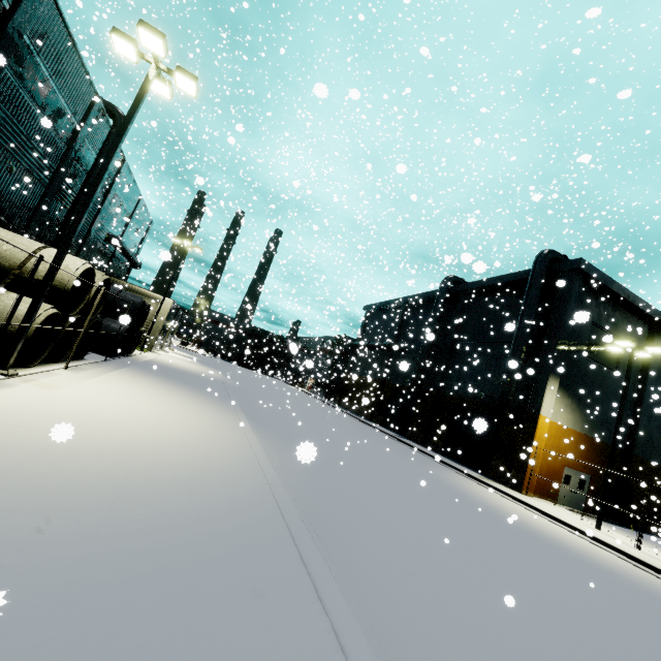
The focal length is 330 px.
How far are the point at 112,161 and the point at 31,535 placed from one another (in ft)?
32.8

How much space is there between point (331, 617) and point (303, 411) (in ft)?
74.6

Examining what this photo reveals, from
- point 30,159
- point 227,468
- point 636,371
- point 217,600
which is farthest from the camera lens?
point 636,371

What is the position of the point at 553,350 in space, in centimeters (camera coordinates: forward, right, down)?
(2162, 1456, 132)

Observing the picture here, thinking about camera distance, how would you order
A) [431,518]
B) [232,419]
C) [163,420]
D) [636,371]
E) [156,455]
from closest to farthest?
[156,455]
[163,420]
[431,518]
[232,419]
[636,371]

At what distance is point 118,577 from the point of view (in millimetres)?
3088

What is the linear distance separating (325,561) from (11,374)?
30.3ft

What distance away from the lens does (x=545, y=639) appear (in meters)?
5.17

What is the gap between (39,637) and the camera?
7.65 ft

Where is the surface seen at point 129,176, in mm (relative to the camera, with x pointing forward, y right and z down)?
(31719, -19279, -14819)

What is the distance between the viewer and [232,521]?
487 cm

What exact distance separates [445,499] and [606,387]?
63.7ft

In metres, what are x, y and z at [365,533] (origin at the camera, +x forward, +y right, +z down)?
(6.80, 0.71, 4.18)

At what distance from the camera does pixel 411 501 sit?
10.6m

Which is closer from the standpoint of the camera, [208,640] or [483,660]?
[208,640]

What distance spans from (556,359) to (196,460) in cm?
2274

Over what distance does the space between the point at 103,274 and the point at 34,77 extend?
40.4 ft

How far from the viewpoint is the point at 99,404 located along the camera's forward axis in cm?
829

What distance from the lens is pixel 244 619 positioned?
123 inches

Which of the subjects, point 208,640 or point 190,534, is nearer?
point 208,640

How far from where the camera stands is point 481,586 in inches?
247

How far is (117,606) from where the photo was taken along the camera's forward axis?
278cm

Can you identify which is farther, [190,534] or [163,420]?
[163,420]
